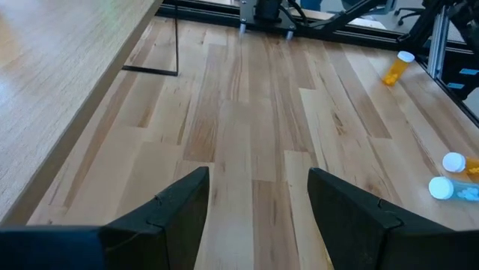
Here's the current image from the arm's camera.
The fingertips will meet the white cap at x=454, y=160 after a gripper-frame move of 27.7 cm right, 8.4 cm down and 19.8 cm forward.
